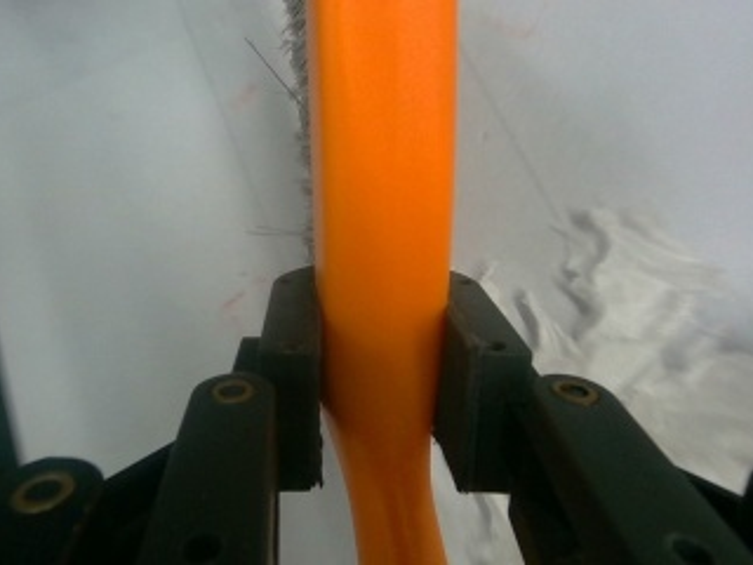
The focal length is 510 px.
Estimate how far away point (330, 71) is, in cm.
7.9
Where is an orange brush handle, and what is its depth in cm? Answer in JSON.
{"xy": [380, 41], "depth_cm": 7.6}
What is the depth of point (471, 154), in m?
0.178
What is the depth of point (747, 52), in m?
0.174
